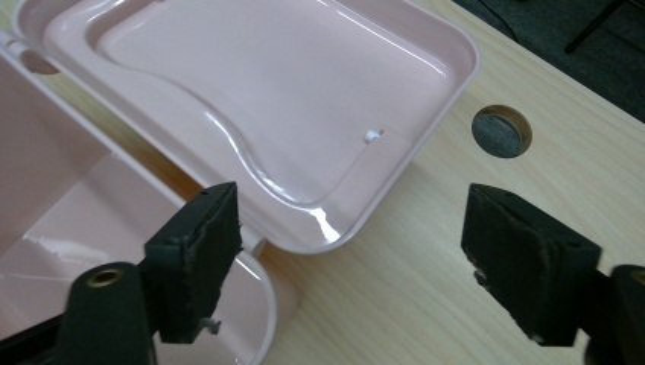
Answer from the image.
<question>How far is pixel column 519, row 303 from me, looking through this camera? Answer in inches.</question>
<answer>2.9 inches.</answer>
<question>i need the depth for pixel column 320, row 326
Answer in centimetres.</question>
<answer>23.4 centimetres.</answer>
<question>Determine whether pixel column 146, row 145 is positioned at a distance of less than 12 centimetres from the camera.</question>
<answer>No.</answer>
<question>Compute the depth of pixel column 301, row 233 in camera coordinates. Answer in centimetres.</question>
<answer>14.6 centimetres.</answer>
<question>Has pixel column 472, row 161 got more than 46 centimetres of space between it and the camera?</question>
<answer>No.</answer>
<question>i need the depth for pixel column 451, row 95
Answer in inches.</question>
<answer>7.1 inches.</answer>
